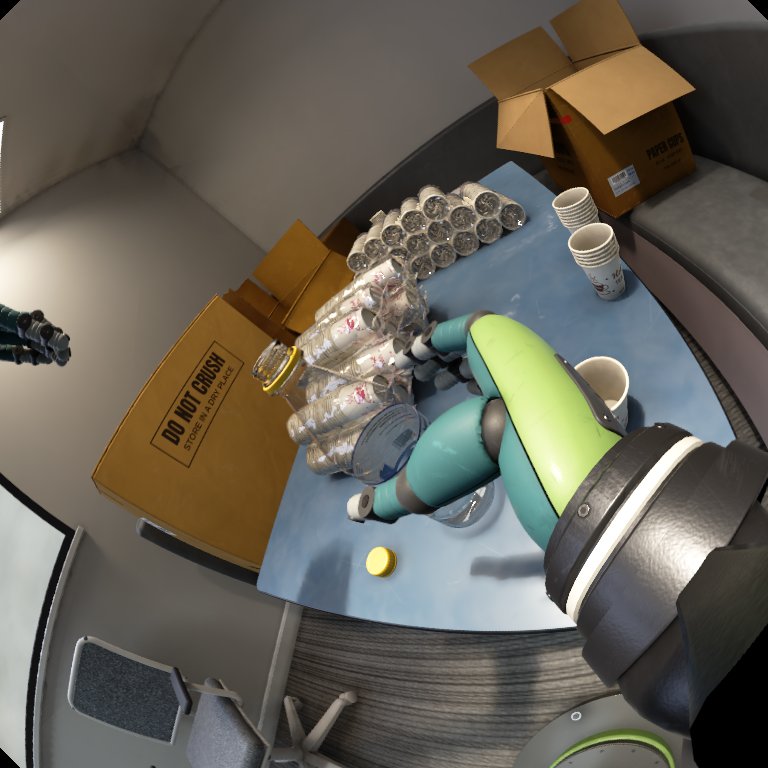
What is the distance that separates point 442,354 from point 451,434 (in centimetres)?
9.0

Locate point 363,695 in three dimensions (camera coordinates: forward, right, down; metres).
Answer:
(0.795, -0.078, 1.181)

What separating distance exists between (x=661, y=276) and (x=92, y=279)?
2.43 metres

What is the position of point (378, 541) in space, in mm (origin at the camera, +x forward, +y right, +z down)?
(313, -6, 169)

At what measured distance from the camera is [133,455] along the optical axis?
0.46 meters

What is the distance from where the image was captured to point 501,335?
0.367 feet

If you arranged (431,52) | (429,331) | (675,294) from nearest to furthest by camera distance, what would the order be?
(429,331)
(675,294)
(431,52)

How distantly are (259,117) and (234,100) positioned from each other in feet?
0.75

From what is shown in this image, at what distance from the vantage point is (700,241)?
1.462ft

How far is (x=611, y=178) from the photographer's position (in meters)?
0.63

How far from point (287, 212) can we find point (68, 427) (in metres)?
1.79

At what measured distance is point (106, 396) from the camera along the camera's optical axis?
3.377ft

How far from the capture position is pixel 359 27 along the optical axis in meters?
0.91

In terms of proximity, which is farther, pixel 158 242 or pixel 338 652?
pixel 158 242

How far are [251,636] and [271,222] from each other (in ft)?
8.05

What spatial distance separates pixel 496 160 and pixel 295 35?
1.37 metres

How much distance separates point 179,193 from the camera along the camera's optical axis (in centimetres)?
163.9

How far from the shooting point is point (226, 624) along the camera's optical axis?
101.9 cm

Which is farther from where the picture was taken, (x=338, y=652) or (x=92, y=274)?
(x=92, y=274)

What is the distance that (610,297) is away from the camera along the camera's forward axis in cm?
26.7

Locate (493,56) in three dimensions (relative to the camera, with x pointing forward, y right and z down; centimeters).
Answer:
(71.8, 42.9, -128.4)

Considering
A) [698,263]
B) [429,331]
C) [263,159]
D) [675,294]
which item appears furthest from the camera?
[263,159]

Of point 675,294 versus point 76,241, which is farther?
point 76,241
